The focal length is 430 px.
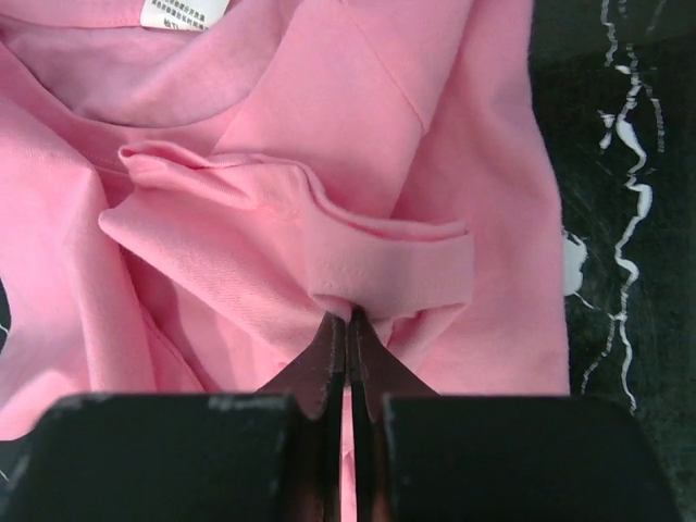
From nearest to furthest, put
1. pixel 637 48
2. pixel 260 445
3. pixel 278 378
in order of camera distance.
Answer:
pixel 260 445
pixel 278 378
pixel 637 48

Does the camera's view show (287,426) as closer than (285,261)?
Yes

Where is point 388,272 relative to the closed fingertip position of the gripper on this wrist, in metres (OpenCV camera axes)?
(0.013, -0.017, -0.020)

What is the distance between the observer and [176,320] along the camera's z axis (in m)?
0.180

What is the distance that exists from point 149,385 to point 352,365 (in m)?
0.107

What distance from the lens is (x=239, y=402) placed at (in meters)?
0.034

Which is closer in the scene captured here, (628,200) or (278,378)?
(278,378)

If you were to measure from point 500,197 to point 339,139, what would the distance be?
0.053 metres

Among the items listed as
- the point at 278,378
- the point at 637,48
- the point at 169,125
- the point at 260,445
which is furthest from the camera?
the point at 169,125

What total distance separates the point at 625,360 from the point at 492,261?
0.188 feet

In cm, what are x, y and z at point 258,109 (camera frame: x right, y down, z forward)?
(-3.1, -5.1, 13.9)

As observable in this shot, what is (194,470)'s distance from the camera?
0.031m

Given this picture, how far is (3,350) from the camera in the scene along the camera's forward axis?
7.99 inches

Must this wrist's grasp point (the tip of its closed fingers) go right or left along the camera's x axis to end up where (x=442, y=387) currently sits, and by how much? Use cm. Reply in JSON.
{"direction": "right", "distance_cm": 3.4}

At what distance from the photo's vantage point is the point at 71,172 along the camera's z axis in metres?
0.149

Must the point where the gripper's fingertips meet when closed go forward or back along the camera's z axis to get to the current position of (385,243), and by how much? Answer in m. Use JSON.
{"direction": "back", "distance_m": 0.023}

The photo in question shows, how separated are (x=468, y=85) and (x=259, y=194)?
0.238 feet

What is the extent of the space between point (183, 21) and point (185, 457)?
0.155 metres

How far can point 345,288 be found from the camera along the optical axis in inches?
5.18

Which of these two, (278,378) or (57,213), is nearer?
(278,378)

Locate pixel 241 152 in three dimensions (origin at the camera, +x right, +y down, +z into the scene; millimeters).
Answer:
(-38, -39, 145)

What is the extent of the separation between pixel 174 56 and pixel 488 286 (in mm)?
132

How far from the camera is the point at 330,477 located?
6.0 centimetres

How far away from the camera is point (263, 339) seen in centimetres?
15.0

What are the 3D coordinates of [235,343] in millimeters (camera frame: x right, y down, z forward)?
(-49, 32, 177)

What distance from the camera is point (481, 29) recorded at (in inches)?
4.60

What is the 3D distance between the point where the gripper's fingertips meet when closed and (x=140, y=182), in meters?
0.090
